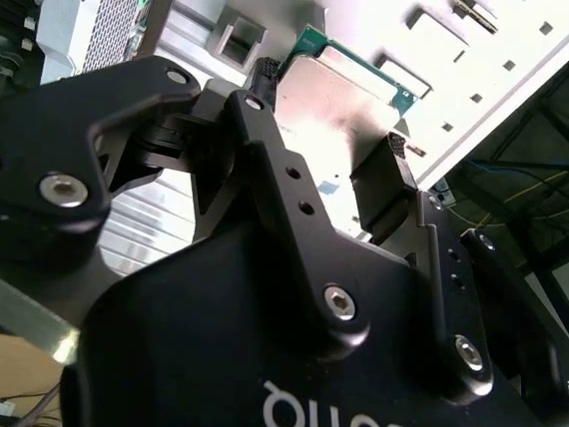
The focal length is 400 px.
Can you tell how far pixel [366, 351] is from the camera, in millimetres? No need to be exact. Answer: 75
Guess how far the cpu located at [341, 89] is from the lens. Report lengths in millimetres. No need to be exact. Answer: 149
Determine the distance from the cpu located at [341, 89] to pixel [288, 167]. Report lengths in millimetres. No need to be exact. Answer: 69
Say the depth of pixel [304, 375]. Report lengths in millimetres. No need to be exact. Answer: 65
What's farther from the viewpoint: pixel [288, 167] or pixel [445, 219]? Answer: pixel [445, 219]
